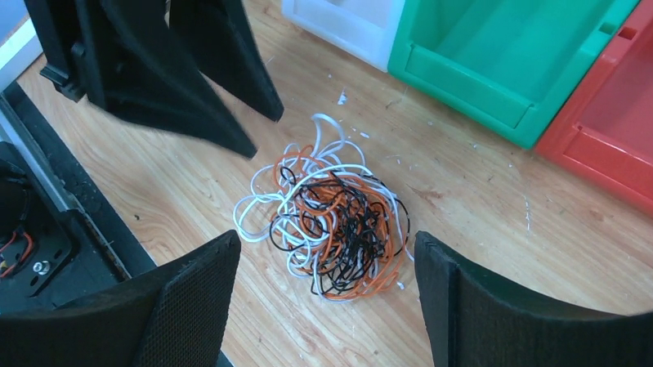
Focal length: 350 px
**Drag the red rectangular bin at (610, 146) horizontally toward the nearest side edge of the frame. Which of its sides is at the back, left or right?
[A] left
[B] right**
A

**Suppose I mirror this picture across its horizontal axis. Would the green rectangular bin at (497, 56) then appear on the right or left?
[A] left
[B] right**
B

